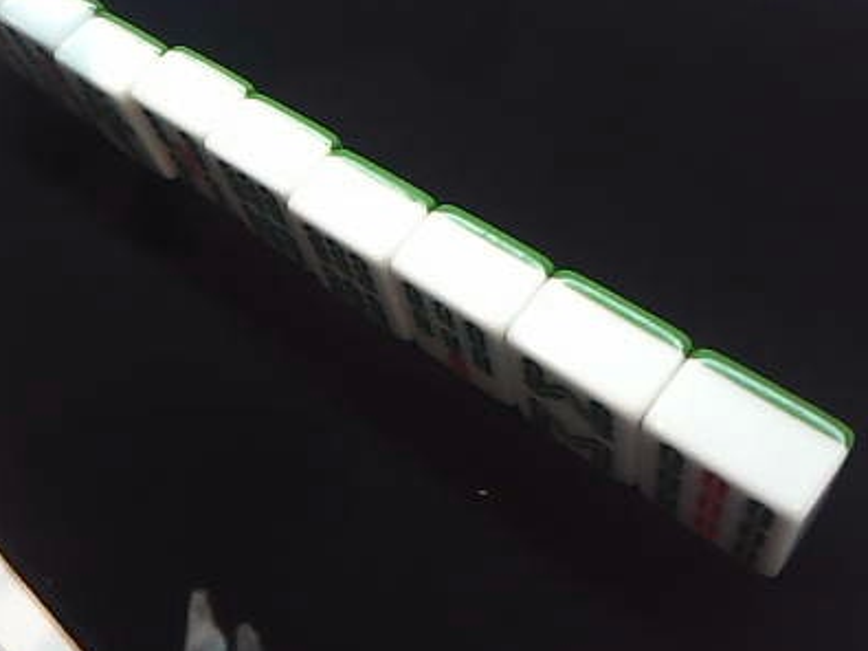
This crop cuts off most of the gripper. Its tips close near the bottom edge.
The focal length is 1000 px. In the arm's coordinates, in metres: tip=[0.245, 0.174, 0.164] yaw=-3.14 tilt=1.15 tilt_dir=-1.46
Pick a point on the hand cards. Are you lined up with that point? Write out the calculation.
Hand cards: pixel (363, 223)
Spot straight below the gripper: below the picture
Offset right in the picture ≈ -0.006 m
Offset up in the picture ≈ 0.117 m
Picture right, in the arm's axes = (cos(yaw), sin(yaw)) = (cos(-3.14), sin(-3.14)) = (-1.000, -0.002)
Picture up, in the arm's axes = (-sin(yaw), cos(yaw)) = (0.002, -1.000)
Move = offset right × picture right + offset up × picture up = -0.006 × (-1.000, -0.002) + 0.117 × (0.002, -1.000) = (0.006, -0.117) m
Goal = tip + move = (0.245, 0.174) + (0.006, -0.117) = (0.251, 0.057) m
Distance to move = √(0.006² + (-0.117)²) = 0.117 m
Lined up (within 0.02 m)? 0.117 ≥ 0.02, so no
